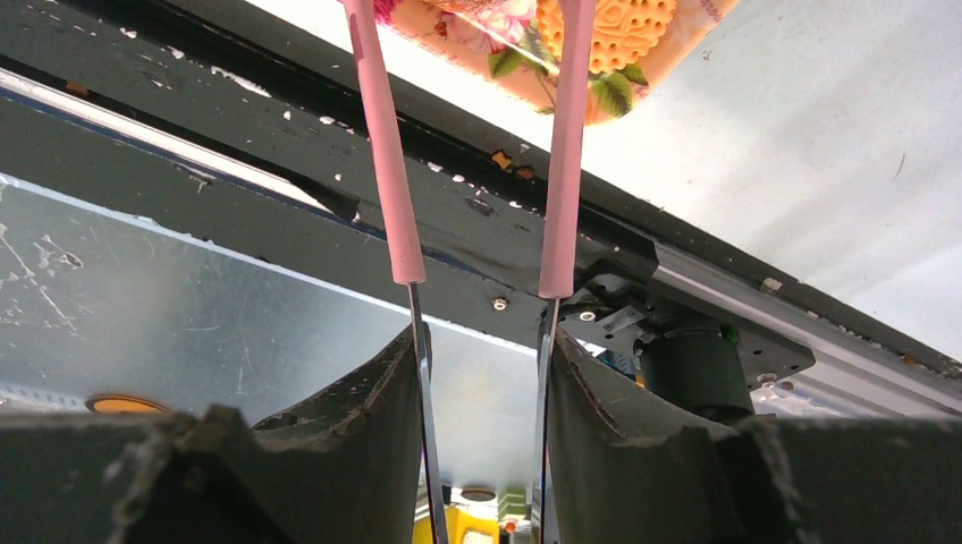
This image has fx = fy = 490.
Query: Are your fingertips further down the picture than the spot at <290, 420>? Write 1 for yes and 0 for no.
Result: 0
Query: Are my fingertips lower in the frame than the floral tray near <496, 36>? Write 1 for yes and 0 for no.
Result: 1
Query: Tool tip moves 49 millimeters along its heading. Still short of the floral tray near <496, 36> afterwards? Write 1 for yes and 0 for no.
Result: 1
